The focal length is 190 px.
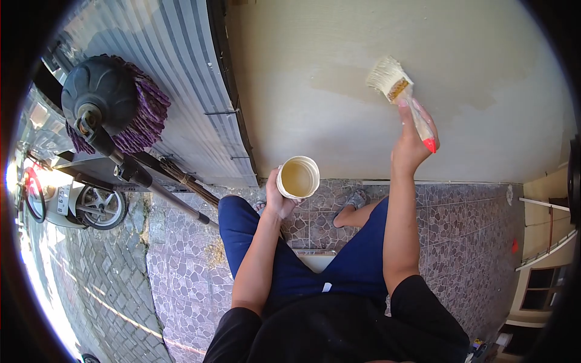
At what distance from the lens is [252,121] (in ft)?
1.531

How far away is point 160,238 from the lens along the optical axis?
90.9 cm

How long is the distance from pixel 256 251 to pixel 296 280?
0.444 ft

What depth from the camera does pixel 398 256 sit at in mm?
331

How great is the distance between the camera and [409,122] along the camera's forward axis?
0.266m

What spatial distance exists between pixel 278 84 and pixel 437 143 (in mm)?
317

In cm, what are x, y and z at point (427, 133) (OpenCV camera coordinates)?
(21.6, -8.1, 24.8)

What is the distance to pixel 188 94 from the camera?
230mm

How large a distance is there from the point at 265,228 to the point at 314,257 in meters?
0.204

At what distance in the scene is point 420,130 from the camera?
0.862 feet

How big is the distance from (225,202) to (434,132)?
0.529 metres

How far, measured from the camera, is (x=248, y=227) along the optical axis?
45.8cm

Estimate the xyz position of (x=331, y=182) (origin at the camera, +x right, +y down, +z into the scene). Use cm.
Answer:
(19.2, 0.6, 107.6)

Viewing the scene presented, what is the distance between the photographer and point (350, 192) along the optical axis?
105.7 cm

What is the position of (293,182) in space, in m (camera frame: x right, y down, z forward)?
(-0.012, 0.002, 0.472)

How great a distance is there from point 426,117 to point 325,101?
21.6 cm

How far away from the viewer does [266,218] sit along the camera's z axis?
0.454 meters

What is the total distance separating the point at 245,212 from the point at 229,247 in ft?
0.356
